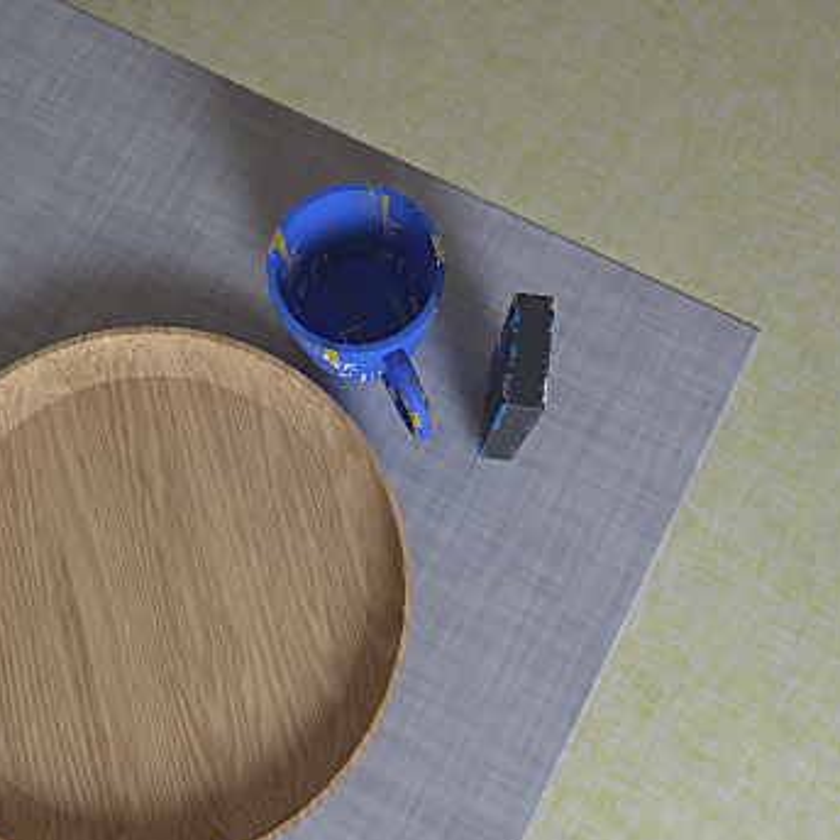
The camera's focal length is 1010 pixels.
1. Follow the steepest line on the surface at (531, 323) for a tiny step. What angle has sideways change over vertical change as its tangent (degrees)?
90°
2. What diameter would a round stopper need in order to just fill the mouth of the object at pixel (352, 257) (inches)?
3 inches
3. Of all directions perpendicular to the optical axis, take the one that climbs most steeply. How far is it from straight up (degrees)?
78°
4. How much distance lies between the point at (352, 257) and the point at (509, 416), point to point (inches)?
6 inches
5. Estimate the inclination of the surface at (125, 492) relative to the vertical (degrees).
90°
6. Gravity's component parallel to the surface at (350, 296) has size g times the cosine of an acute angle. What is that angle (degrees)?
90°
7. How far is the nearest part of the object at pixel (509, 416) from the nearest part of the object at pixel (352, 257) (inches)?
1 inch
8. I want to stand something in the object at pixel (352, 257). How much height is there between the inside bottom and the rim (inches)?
3 inches
